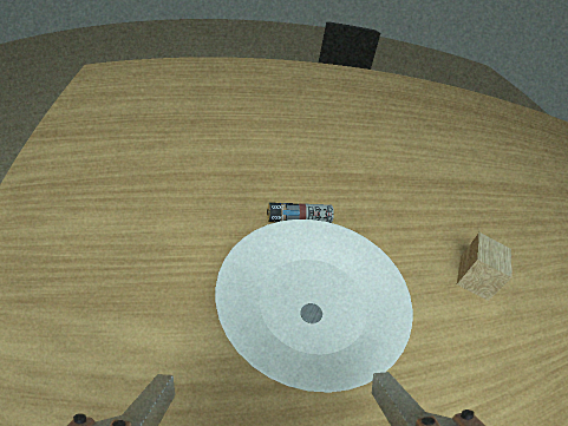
<question>From where this photo was taken, how far away is the coin at (x=311, y=313), in centimeters? Just the number.</question>
<answer>29.4</answer>
<question>Range to the block at (x=484, y=267), in centimeters? Just the number.</question>
<answer>31.6</answer>
<question>Identify whichever of pixel (x=461, y=295) and pixel (x=321, y=142) lies farther from the camera.</question>
<answer>pixel (x=321, y=142)</answer>
<question>Between the battery at (x=299, y=211) and pixel (x=226, y=158), which is further from where the shot was taken?</question>
<answer>pixel (x=226, y=158)</answer>
